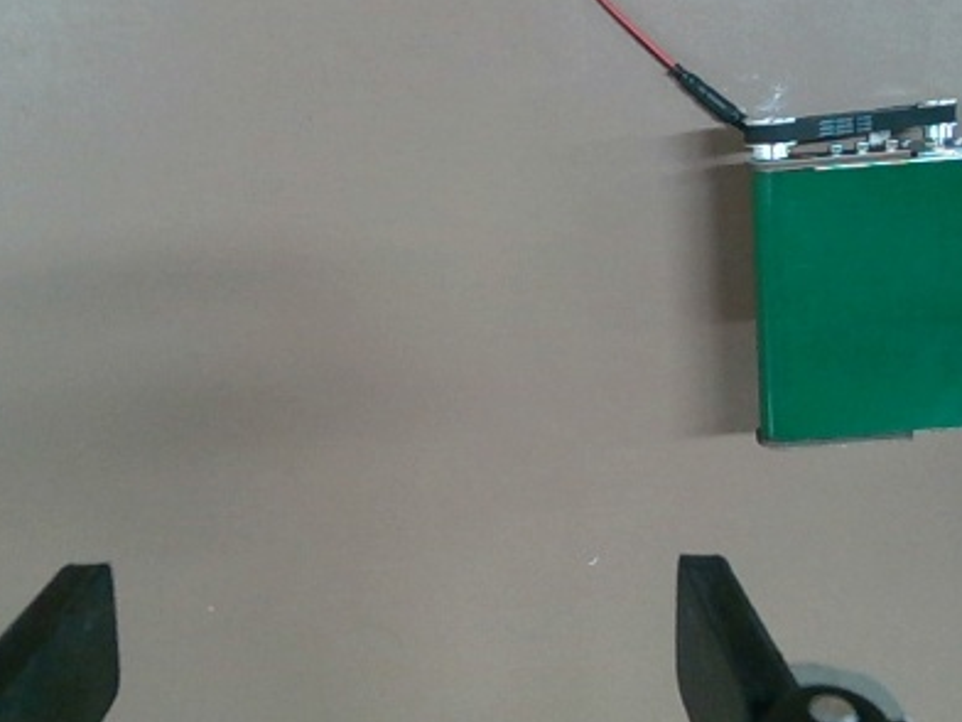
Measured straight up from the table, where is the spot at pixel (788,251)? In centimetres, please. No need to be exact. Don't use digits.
Seven centimetres.
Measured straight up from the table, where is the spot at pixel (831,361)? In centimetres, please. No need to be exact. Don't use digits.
Seven centimetres.
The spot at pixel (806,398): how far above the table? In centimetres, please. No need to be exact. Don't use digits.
Seven centimetres.
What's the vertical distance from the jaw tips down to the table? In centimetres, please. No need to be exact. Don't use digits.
Forty-one centimetres.
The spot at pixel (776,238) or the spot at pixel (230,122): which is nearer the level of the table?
The spot at pixel (230,122).
